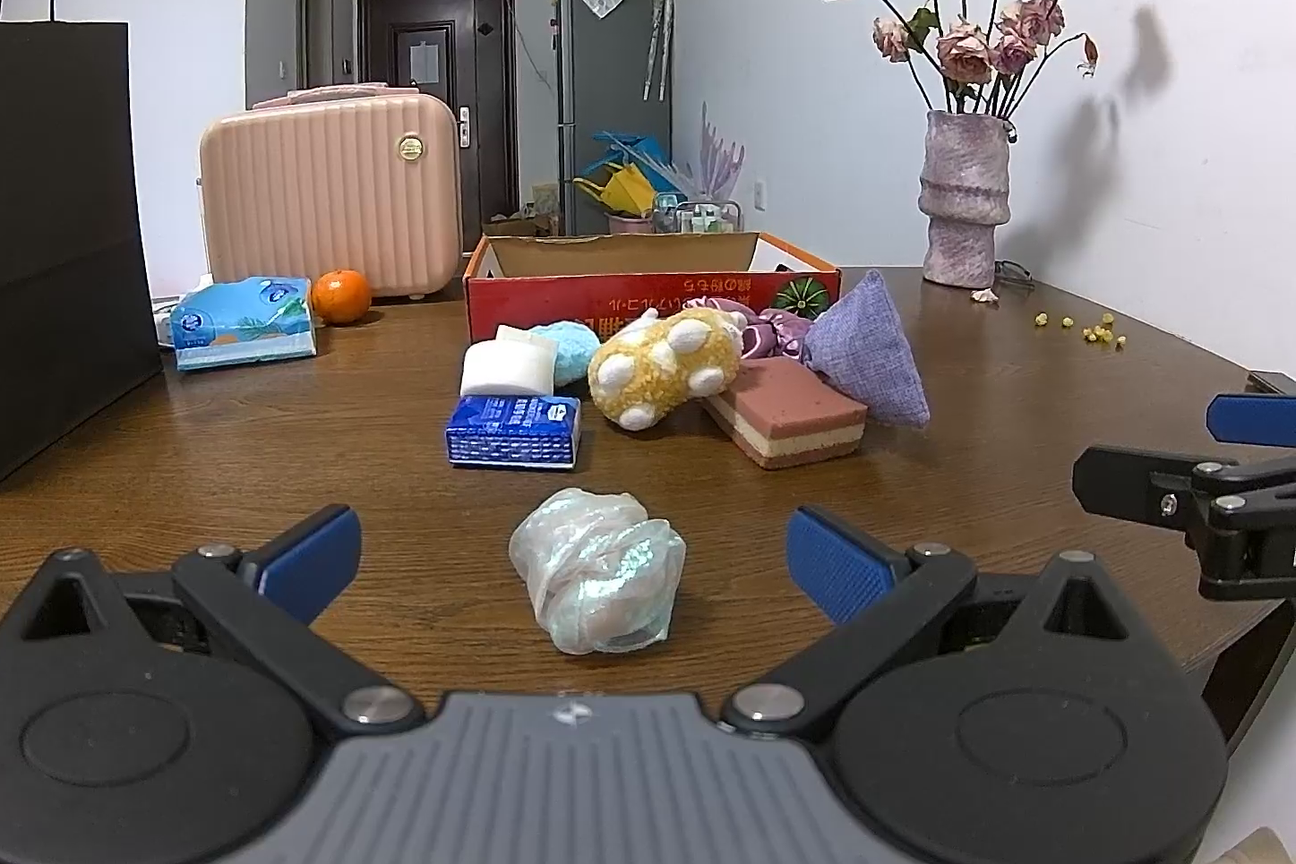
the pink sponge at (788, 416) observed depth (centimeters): 37.5
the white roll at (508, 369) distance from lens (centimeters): 41.9
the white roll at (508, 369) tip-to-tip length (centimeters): 5.8
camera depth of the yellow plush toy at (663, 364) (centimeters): 40.7
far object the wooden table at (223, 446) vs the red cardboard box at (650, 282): red cardboard box
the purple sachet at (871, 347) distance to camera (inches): 14.4
